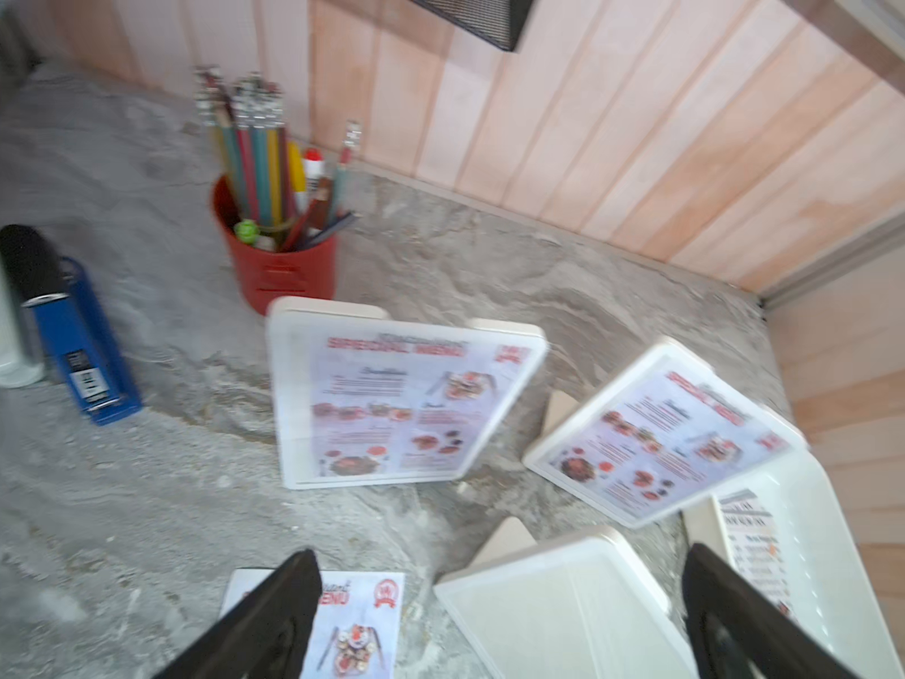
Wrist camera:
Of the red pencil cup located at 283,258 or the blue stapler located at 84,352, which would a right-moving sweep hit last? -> the red pencil cup
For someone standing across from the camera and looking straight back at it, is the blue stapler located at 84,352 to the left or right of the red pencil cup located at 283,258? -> right
